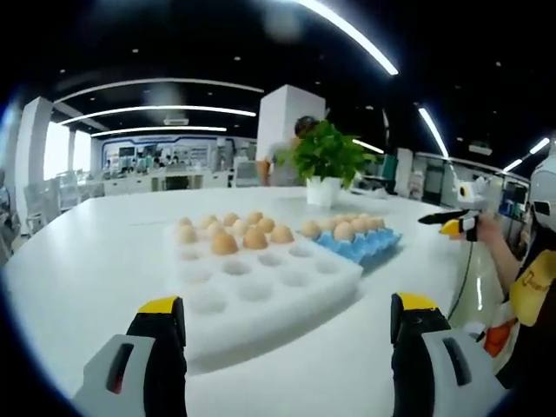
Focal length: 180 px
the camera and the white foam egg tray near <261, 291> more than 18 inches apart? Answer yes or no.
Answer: no
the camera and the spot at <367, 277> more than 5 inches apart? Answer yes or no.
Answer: yes
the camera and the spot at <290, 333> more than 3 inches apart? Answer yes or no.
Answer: yes
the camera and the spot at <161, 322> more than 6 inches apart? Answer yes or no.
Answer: no
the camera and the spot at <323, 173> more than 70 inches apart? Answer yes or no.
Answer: no
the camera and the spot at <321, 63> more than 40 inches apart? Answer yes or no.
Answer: yes
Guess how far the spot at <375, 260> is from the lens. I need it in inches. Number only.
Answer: 12.6
